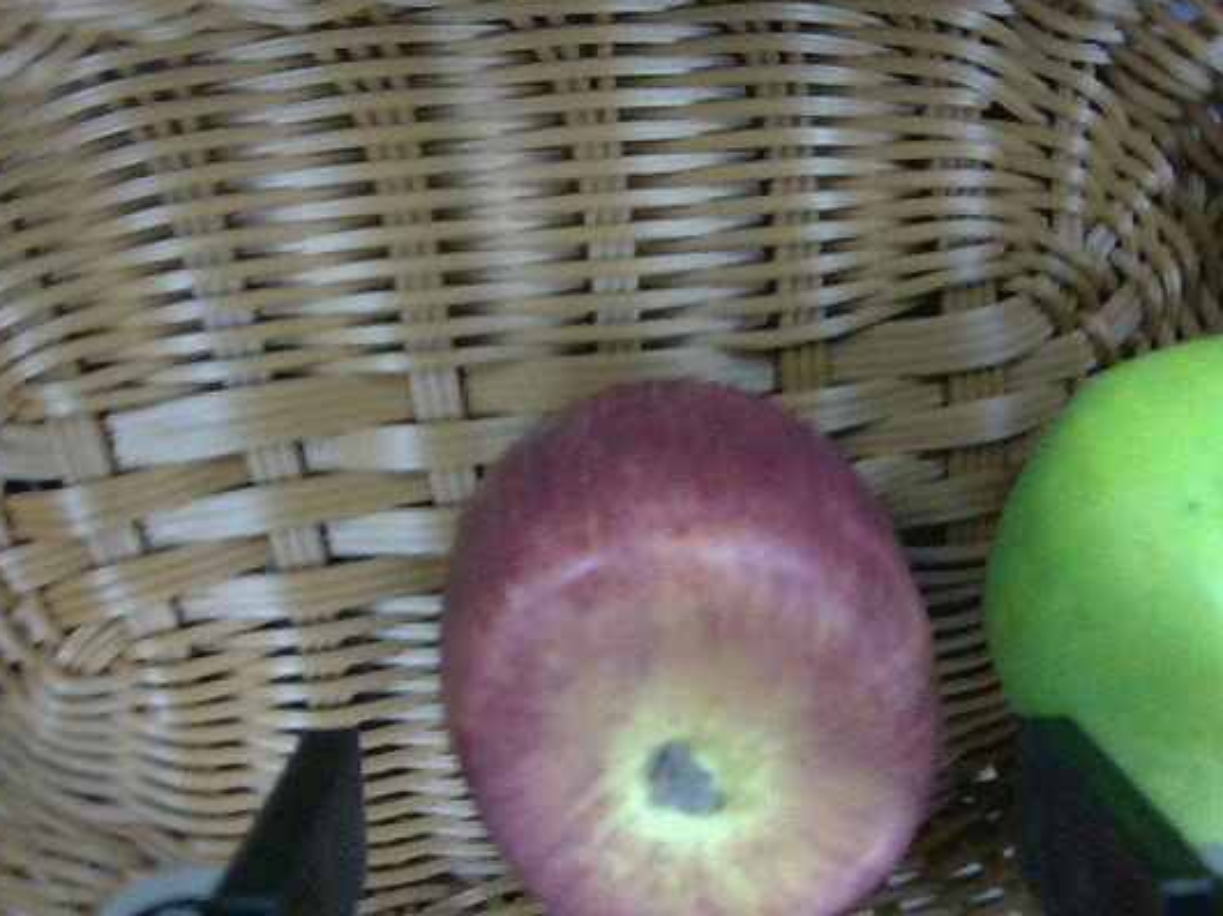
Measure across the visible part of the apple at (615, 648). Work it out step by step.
Actual span ≈ 6.7 cm
Endpoints: (441, 648), (931, 648)
Span in pixels = 931 − 441 = 490 px
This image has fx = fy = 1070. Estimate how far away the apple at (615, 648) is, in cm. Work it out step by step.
Distance = focal length × actual span ÷ span in pixels = 1070 × 6.7 ÷ 490 = 14.6 cm
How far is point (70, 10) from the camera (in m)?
0.17
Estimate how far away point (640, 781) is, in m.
0.14
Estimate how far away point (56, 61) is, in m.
0.17
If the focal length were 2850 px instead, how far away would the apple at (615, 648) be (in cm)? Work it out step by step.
Distance = focal length × actual span ÷ span in pixels = 2850 × 6.7 ÷ 490 = 39.0 cm
